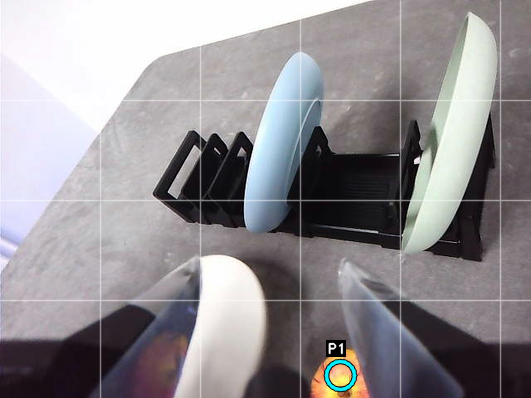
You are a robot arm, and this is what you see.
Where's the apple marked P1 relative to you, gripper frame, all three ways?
5.3 cm to the right, 15.9 cm down and 10.4 cm forward
